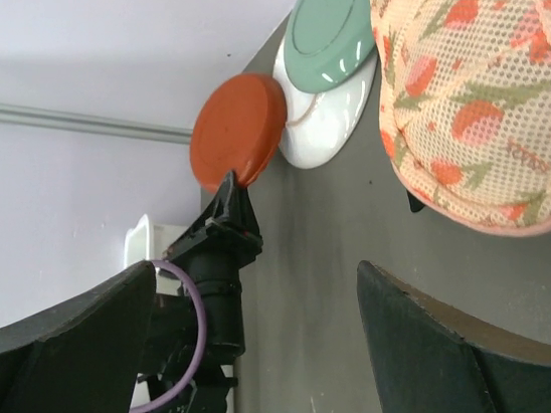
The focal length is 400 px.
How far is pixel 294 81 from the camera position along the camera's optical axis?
0.432 m

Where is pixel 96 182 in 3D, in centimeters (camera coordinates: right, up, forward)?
(-38.8, 5.2, 83.9)

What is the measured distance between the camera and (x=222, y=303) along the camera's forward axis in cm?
37.6

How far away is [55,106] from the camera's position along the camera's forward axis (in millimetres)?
786

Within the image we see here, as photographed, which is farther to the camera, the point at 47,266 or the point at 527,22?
the point at 47,266

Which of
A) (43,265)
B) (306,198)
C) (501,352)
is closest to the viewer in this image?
(501,352)

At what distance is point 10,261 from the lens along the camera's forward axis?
29.44 inches

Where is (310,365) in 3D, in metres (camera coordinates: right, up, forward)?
(0.039, -0.179, 0.439)

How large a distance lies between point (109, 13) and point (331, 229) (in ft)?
1.357

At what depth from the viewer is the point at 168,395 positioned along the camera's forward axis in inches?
13.48

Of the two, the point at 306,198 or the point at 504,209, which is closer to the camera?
the point at 504,209

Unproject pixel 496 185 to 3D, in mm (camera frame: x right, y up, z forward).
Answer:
(116, 11, 209)

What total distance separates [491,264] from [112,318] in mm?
240

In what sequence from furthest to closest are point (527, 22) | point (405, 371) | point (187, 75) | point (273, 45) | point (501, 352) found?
1. point (187, 75)
2. point (273, 45)
3. point (527, 22)
4. point (405, 371)
5. point (501, 352)

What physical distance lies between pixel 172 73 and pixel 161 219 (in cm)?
34.4

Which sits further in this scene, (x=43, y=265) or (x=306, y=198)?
(x=43, y=265)

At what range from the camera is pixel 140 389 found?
14.68 inches

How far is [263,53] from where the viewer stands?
0.603 metres

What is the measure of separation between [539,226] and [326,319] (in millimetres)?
255

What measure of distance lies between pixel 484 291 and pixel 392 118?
0.130m

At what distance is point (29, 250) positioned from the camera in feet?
2.511

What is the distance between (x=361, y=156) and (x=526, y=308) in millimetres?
196

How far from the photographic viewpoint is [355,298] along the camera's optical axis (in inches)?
14.85
